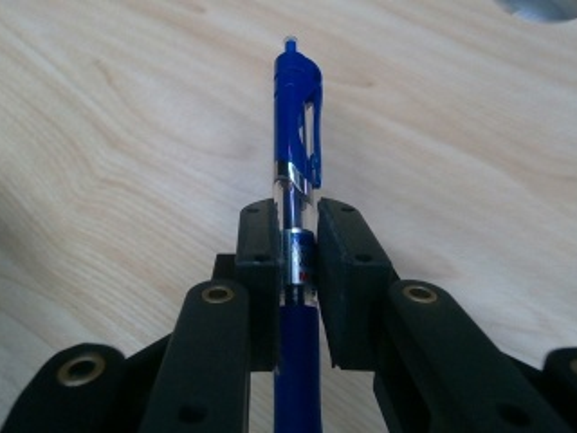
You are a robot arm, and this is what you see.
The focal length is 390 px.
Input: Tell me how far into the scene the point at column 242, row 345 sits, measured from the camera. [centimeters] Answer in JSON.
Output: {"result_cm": 6.1}
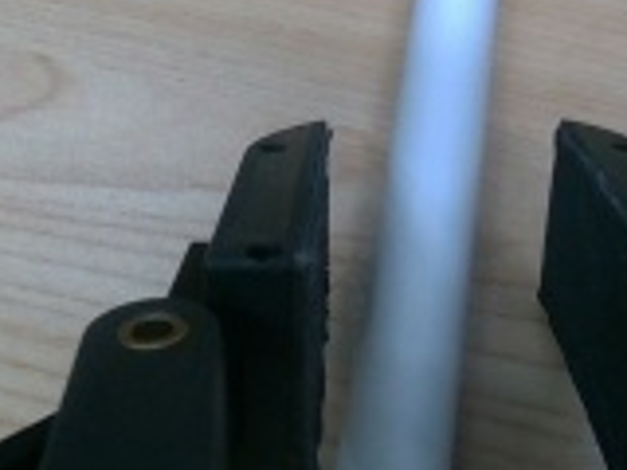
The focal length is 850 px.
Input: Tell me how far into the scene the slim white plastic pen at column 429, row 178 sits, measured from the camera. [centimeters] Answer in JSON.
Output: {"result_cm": 10.9}
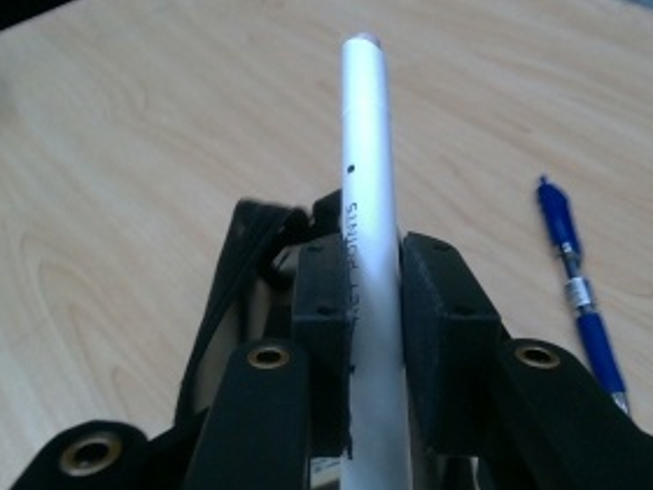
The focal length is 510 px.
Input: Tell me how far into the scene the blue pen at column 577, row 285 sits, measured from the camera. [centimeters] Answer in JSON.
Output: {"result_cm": 24.8}
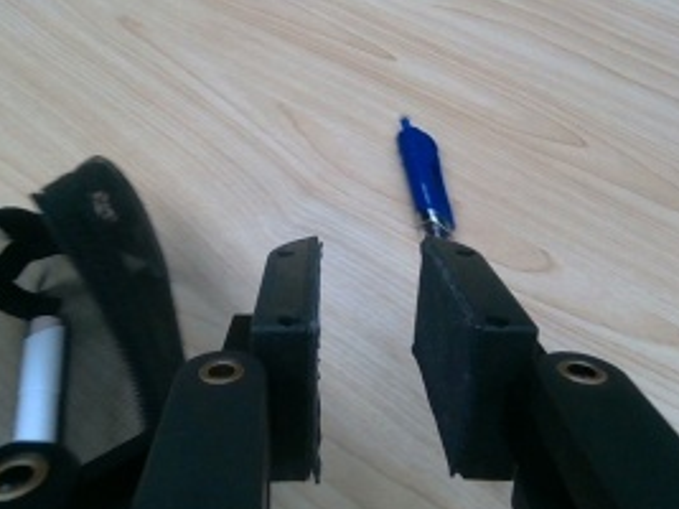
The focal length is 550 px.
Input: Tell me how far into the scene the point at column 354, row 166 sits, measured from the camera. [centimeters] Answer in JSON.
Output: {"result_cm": 23.8}
